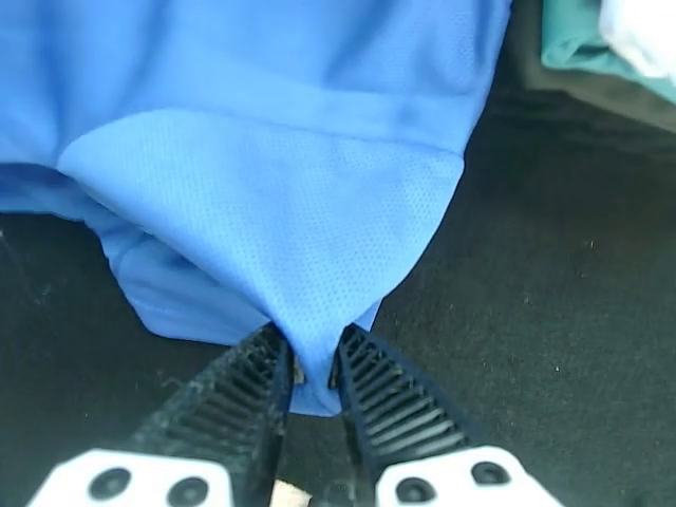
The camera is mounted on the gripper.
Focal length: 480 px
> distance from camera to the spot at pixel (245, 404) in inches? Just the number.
4
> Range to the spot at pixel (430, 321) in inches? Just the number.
9
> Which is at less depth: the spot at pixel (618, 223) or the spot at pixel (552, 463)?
spot at pixel (618, 223)
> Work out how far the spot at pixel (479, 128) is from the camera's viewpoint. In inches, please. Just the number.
8
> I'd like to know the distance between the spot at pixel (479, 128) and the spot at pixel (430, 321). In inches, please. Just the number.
4
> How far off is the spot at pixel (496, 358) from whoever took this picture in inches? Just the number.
9
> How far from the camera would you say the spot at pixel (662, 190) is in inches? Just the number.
8
